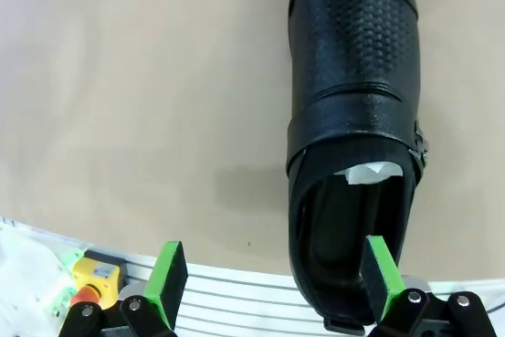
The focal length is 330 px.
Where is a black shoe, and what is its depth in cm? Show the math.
Location: (353, 13)
Endpoints: (289, 129), (417, 129)
Apparent size = 417 - 289 = 128 px
Actual size ≈ 6.7 cm
Distance from the camera = focal length · actual size / apparent size = 330 · 6.7 / 128 = 17.3 cm
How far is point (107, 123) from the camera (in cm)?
25.8
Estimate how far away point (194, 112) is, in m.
0.247
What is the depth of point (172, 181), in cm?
26.5
